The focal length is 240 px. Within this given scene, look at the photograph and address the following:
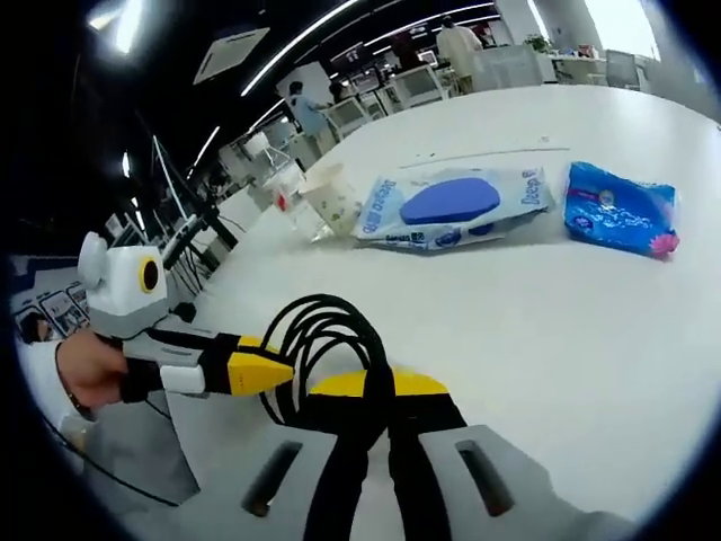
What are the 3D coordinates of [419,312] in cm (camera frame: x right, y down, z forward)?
(3.6, 4.0, 18.2)

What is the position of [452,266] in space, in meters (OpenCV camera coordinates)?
(0.068, 0.004, 0.198)

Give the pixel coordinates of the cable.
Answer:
(327, 310)

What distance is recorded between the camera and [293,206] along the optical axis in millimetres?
305

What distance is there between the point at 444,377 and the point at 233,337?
0.160 metres

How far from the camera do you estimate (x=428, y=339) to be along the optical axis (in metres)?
0.162

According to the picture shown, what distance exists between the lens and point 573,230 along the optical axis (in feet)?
0.476

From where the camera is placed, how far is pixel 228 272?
18.46 inches

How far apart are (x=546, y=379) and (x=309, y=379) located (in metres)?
0.180

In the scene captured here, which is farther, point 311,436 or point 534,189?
point 534,189

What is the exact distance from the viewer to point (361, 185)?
424 mm

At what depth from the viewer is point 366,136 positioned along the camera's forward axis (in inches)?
29.09

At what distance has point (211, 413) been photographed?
7.68 inches

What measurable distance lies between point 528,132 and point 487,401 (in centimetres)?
41.3

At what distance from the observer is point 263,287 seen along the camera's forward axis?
33.3cm

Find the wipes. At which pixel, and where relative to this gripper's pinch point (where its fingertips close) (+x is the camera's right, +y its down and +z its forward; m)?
(451,205), offset (0.066, -0.112, 0.097)

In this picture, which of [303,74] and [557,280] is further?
[303,74]

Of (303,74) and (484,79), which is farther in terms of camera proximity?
(303,74)

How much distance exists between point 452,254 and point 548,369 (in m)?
0.131
